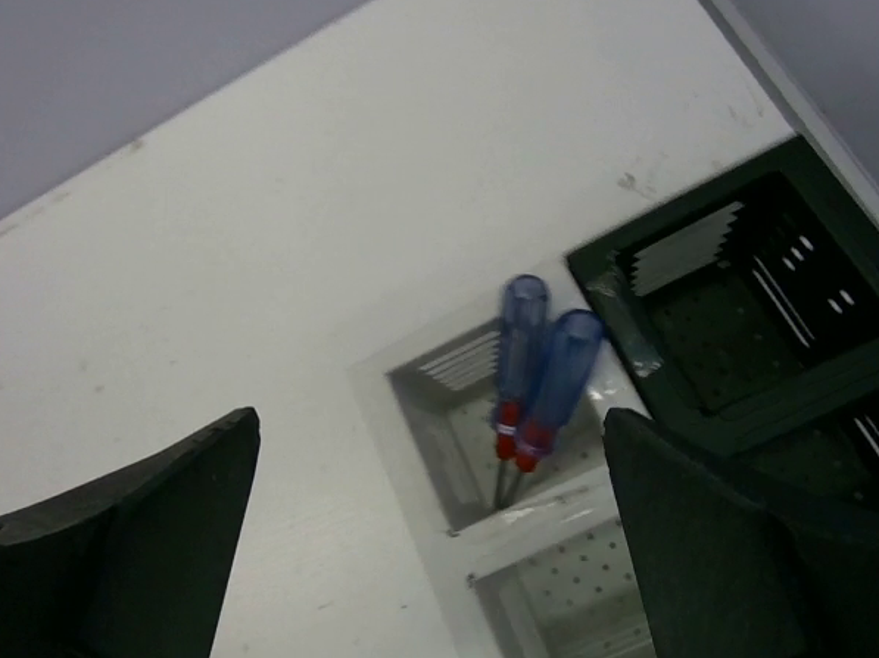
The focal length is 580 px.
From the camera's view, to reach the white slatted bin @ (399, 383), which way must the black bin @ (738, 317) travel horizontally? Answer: Left.
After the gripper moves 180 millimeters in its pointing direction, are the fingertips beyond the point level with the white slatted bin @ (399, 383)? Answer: Yes.
